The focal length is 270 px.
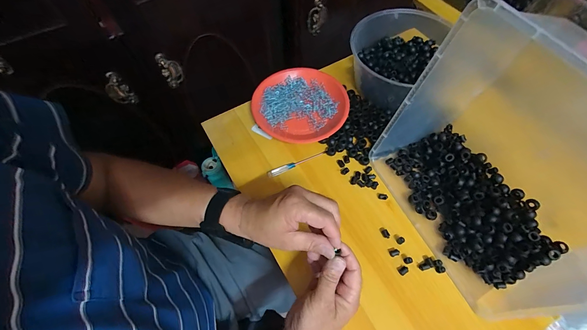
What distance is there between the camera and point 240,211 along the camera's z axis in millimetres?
351

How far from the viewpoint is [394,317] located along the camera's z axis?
1.300 ft

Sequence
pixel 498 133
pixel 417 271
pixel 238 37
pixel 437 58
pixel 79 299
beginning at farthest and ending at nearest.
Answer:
pixel 238 37 > pixel 498 133 > pixel 417 271 > pixel 437 58 > pixel 79 299

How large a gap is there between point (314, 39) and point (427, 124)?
399 mm

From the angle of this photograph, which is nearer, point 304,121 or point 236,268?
point 236,268

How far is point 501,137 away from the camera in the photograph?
0.48m

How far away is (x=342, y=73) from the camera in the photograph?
633 mm

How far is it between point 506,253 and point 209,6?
2.240 ft

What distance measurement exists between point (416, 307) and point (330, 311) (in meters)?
0.16

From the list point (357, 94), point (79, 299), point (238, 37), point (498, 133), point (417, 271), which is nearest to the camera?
point (79, 299)

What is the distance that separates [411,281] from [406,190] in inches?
5.90

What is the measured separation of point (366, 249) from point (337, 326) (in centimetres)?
14.5

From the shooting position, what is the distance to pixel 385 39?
607mm

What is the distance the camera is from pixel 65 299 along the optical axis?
19.8 centimetres

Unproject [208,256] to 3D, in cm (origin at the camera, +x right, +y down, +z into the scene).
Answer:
(-15.4, 16.5, 48.3)

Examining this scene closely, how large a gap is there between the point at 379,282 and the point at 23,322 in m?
0.40

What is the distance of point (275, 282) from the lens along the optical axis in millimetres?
501

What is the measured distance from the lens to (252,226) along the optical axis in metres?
0.33

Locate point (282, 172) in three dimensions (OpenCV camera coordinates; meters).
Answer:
(-0.021, 0.013, 0.497)

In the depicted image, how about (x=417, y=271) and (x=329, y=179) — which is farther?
(x=329, y=179)

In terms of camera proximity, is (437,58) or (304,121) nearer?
(437,58)

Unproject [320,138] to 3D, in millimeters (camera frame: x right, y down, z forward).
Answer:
(52, -52, 510)

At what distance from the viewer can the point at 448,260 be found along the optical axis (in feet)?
1.35
